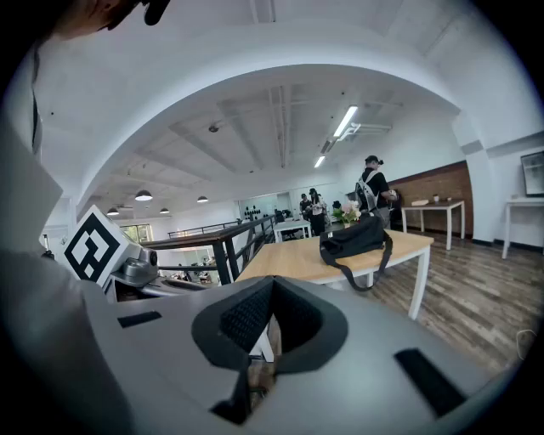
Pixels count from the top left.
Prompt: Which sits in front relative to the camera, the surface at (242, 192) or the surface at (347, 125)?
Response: In the comparison between the surface at (242, 192) and the surface at (347, 125), the closer to the camera is the surface at (347, 125).

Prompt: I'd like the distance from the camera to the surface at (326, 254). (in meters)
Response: The image puts the surface at (326, 254) at a depth of 0.6 metres.

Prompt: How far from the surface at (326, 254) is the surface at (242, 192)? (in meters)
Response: The estimated distance from the surface at (326, 254) to the surface at (242, 192) is 5.7 metres.

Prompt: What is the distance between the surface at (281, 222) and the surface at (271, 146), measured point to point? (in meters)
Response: The distance of the surface at (281, 222) from the surface at (271, 146) is about 2.9 metres.

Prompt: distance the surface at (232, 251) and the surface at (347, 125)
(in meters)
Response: From the surface at (232, 251) to the surface at (347, 125) it is 3.6 metres.

